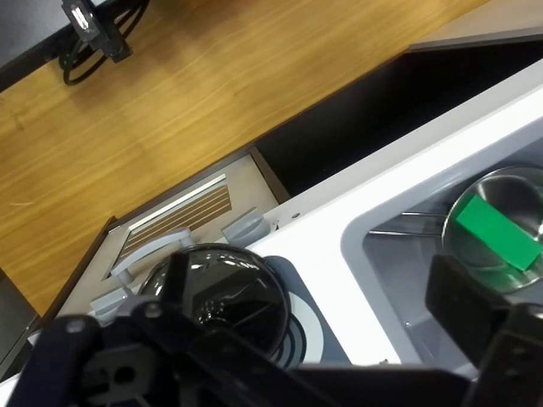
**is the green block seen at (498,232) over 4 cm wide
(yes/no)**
No.

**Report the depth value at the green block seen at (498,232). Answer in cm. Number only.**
39.4

